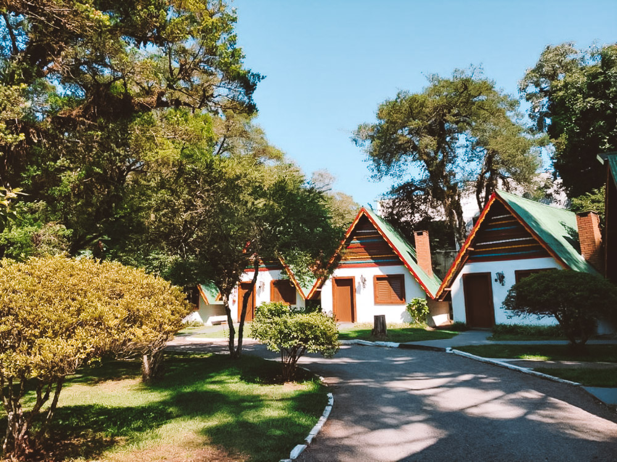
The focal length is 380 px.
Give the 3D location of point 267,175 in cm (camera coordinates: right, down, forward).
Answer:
(-235, -316, 2164)

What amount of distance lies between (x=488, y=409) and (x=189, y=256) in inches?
353

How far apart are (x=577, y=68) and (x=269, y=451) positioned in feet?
113

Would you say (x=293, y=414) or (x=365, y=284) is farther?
(x=365, y=284)

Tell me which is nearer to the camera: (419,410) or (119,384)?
(419,410)

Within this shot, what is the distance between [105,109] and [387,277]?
1682 centimetres

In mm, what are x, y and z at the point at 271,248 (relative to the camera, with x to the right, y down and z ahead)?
(-1066, 510, 10984)

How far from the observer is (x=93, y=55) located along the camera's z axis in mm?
10961

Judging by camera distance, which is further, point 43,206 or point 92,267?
point 43,206

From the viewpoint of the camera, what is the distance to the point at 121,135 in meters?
12.1

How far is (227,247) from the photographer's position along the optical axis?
11359 millimetres

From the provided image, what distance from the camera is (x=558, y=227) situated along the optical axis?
64.7ft

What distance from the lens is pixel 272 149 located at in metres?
36.2

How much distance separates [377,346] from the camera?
1534 cm

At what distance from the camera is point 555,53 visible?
31344 mm

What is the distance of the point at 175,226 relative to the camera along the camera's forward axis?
39.5 ft

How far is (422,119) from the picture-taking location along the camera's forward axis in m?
30.2

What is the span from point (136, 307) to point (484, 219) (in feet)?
59.2

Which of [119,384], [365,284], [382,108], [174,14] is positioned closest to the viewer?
[119,384]

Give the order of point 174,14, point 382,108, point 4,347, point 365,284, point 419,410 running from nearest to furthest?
point 4,347, point 419,410, point 174,14, point 365,284, point 382,108

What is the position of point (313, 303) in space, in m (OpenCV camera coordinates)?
(0.31, 4.86, 25.16)

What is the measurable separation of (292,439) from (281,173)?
583 inches

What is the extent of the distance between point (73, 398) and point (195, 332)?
1576 cm
